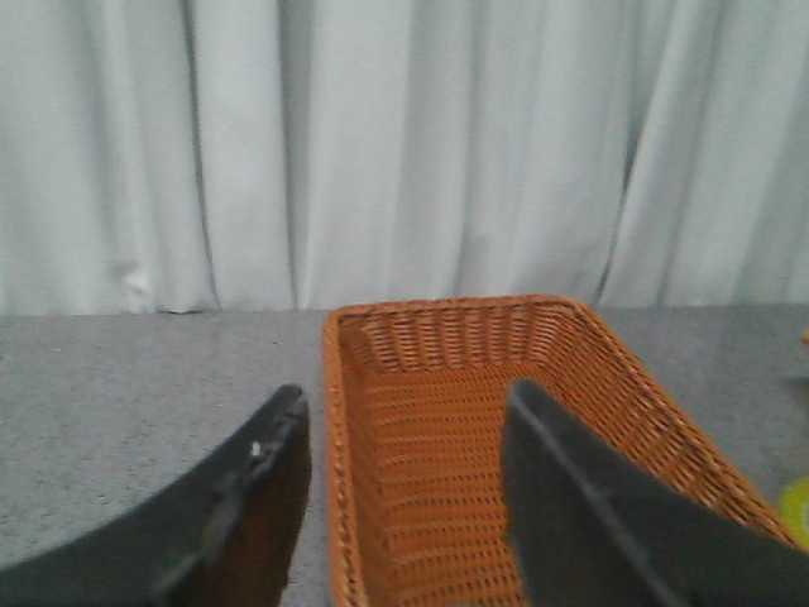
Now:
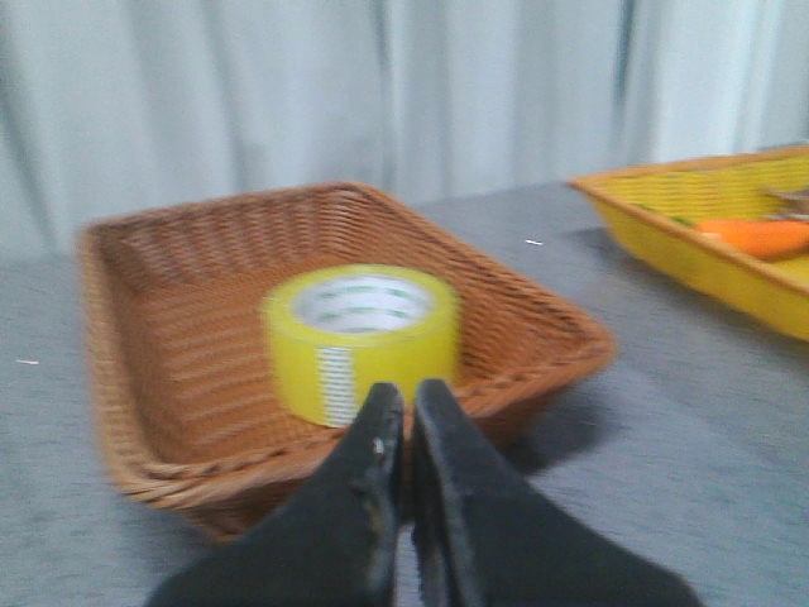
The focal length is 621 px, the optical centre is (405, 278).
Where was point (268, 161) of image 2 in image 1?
[488, 251]
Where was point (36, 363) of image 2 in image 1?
hidden
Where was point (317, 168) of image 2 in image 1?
[534, 266]
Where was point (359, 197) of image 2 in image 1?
[571, 315]
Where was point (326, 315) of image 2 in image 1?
hidden
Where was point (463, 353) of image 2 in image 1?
hidden
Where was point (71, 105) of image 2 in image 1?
[336, 194]
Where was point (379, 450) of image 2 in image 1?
on the gripper
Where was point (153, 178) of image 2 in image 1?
[388, 259]
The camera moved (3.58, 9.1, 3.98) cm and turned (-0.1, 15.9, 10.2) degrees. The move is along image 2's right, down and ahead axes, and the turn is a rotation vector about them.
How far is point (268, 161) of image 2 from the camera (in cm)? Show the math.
Same point in image 1: (488, 251)
Lens distortion: small
Without the rotation = (488, 251) rotated by (0.1, -15.9, -10.2) degrees = (309, 251)
Disparity in y = 251 - 161 = 90 px
Pixels from centre = 251 - 278 = -27 px
Depth = (focal length × move down - pixels from centre × move ahead) / disparity = (621 × 9.1 - (-27) × 3.98) / 90 = (5651.1 - (-107.46)) / 90 = 5758.56 / 90 = 64.0 cm
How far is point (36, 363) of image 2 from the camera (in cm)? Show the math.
Same point in image 1: hidden, so can't triangulate
Depth ≈ 41.6 cm
